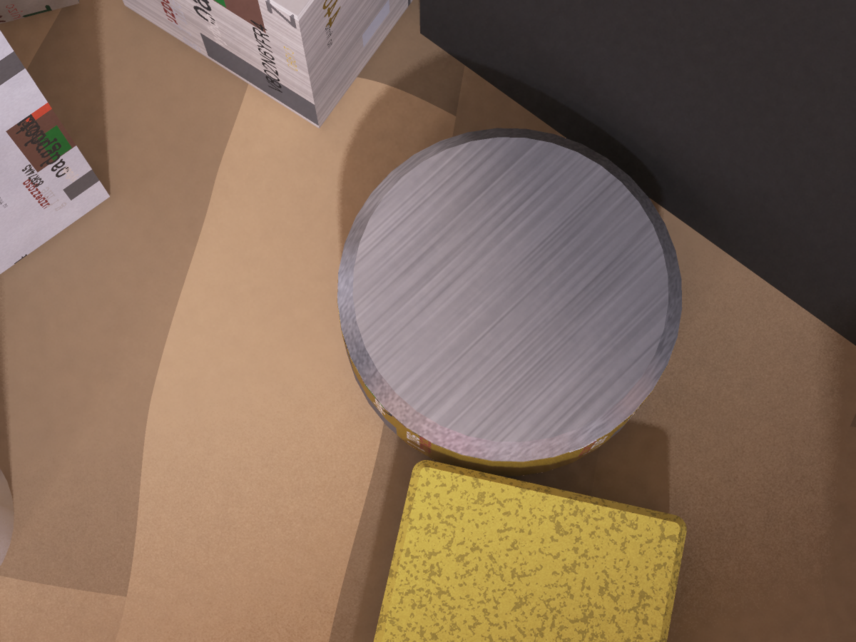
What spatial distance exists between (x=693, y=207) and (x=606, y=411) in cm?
6.8

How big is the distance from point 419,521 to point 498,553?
0.067ft

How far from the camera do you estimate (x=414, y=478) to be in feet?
1.141

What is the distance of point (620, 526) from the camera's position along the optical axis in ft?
1.129

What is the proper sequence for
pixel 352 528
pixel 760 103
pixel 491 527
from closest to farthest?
1. pixel 760 103
2. pixel 491 527
3. pixel 352 528

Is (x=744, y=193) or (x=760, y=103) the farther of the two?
(x=744, y=193)

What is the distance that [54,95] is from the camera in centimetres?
39.8

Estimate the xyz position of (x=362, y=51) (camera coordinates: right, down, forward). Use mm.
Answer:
(-18, -73, 390)

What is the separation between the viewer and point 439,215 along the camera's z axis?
0.354m

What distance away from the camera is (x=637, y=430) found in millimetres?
376

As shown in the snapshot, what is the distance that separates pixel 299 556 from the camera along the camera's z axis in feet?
1.209

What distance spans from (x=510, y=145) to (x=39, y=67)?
138mm

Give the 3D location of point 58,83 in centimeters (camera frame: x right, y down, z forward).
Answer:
(-10.3, -6.6, 39.9)

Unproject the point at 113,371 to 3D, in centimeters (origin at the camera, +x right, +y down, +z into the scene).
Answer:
(-8.3, 1.3, 38.0)

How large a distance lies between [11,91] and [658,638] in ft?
0.633

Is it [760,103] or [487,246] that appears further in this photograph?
[487,246]

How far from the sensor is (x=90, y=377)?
37.9cm

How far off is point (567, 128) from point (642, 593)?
12.7 cm

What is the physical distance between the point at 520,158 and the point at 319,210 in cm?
6.3

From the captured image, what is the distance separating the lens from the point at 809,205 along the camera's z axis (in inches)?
13.04

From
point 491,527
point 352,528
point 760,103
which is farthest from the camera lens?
point 352,528

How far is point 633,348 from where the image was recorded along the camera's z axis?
0.346 metres

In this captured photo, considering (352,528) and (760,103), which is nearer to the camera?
(760,103)
